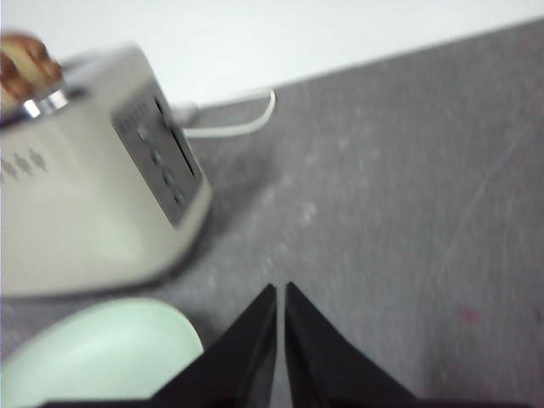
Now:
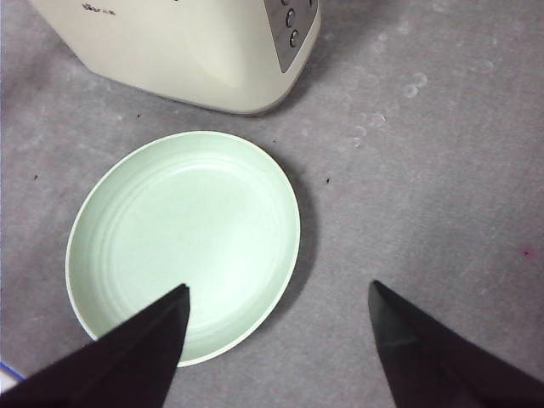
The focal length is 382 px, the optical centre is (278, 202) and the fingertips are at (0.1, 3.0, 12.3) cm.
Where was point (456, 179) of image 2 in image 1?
[369, 273]
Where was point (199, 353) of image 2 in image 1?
out of view
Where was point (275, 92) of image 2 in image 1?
[171, 247]
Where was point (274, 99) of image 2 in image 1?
[171, 254]
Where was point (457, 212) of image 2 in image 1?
[381, 301]
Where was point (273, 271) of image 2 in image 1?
out of view
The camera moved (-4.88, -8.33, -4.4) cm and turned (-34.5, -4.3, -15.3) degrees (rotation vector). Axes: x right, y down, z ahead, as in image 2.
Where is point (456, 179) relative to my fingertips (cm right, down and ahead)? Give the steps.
Same point in image 1: (369, 273)
Lens distortion: small
Corrected for the turn = (369, 273) rotated by (34.5, 4.3, 15.3) degrees = (415, 63)
Shift in y = 63 − 179 = -116 px
Pixels from centre = 63 − 202 = -139 px
Depth = (focal length × move down − pixels from centre × move ahead) / shift = (382 × (-8.33) − (-139) × (-4.4)) / (-116) = (-3182.06 − 611.6) / (-116) = -3793.66 / (-116) = 32.7 cm
Right of the camera = (x − centre x) × depth / focal length = (456 − 278) × 32.7 / 382 = 15.2 cm
Down from the camera = (y − centre y) × depth / focal length = (179 − 202) × 32.7 / 382 = -2.0 cm
From the fingertips = (right, down, depth) − fingertips = (15.2, -2.0, 32.7) − (0.1, 3.0, 12.3) = (15.1, -5.0, 20.4) cm
Would the fingertips close on that exact spot? no
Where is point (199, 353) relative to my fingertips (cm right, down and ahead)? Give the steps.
Same point in image 1: out of view, so can't triangulate
Depth by eye ≈ 27.9 cm
Right of the camera = (x − centre x) × depth / focal length = (199 − 278) × 27.9 / 382 = -5.8 cm
Down from the camera = (y − centre y) × depth / focal length = (353 − 202) × 27.9 / 382 = 11.0 cm
From the fingertips = (right, down, depth) − fingertips = (-5.8, 11.0, 27.9) − (0.1, 3.0, 12.3) = (-5.9, 8.0, 15.6) cm
Would the fingertips close on that exact spot? no
